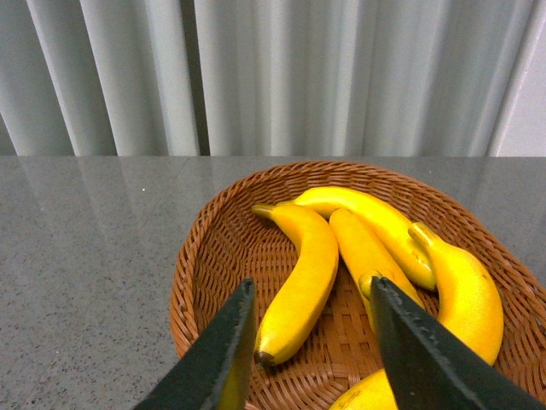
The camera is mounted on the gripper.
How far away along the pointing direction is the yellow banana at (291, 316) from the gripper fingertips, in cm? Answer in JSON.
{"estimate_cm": 9.0}

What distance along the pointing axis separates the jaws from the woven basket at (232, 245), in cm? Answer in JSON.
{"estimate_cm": 19.7}

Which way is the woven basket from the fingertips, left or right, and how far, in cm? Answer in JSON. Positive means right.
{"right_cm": -4.9}

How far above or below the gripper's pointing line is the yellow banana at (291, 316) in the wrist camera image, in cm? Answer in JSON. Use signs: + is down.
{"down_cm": 11.2}

